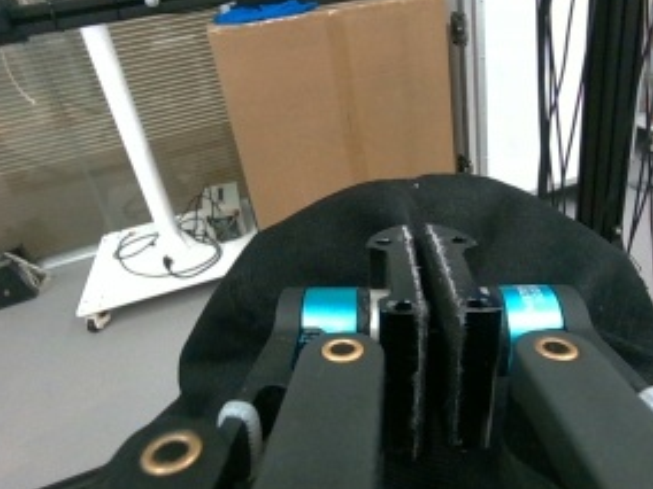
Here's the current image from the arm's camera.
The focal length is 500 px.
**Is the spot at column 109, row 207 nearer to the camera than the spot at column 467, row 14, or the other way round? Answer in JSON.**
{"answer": "spot at column 467, row 14"}

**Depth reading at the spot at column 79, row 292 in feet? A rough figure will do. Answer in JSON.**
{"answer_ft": 7}

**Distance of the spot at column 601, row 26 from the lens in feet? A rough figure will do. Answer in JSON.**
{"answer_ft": 3}

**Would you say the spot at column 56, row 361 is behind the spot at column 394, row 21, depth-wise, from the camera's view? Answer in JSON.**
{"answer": true}

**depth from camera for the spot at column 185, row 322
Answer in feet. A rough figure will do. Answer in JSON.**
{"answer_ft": 6}

